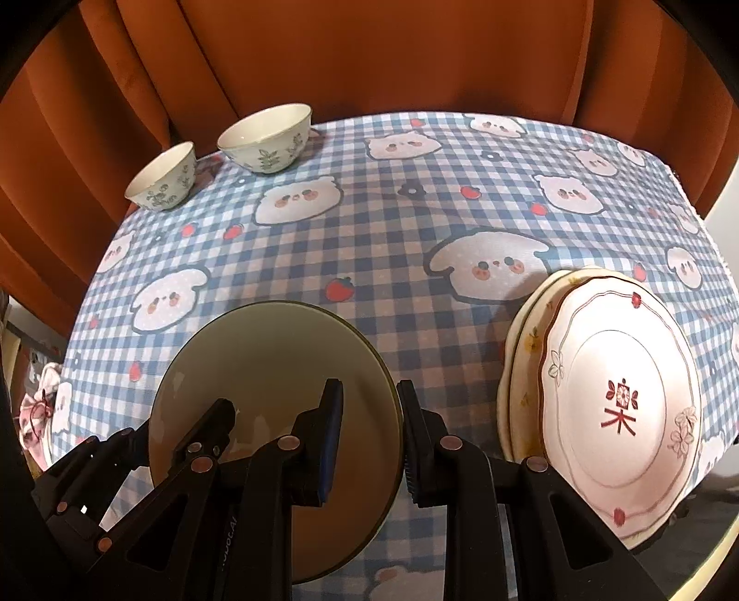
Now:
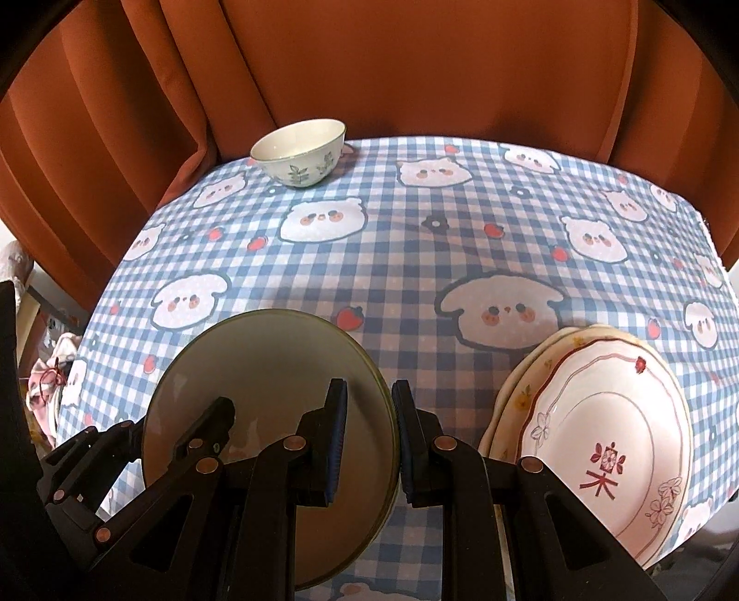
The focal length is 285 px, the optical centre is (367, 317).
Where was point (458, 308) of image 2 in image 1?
[448, 266]
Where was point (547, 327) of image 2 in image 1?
[538, 276]
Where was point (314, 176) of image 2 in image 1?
[284, 159]
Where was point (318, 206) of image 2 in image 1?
[291, 188]
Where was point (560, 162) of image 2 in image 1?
[526, 126]
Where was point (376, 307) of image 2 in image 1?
[365, 275]
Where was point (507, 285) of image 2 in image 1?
[492, 240]
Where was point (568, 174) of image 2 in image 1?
[535, 136]
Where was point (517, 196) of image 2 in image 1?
[488, 159]
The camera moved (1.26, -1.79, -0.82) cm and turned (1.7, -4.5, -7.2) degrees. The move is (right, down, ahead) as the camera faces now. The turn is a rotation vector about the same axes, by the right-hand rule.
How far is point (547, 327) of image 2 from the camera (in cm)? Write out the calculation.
In image 1: (538, 276)
Lens distortion: too large to triangulate
Depth by eye ≈ 21.2 cm
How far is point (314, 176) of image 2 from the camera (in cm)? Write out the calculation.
In image 1: (284, 159)
Lens distortion: too large to triangulate
Depth by eye ≈ 31.3 cm
